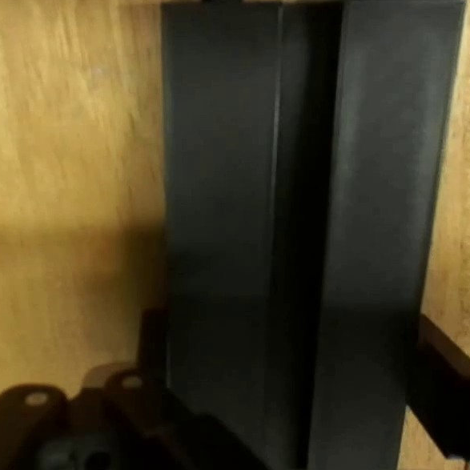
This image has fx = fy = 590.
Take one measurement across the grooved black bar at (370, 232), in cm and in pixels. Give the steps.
True span ≈ 2.5 cm
Endpoints: (327, 228), (429, 239)
Span in pixels = √((429 - 327)² + (239 - 228)²) = 103 px
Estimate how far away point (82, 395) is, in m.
0.12
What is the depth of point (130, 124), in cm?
14.4
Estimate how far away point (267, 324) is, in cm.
14.7
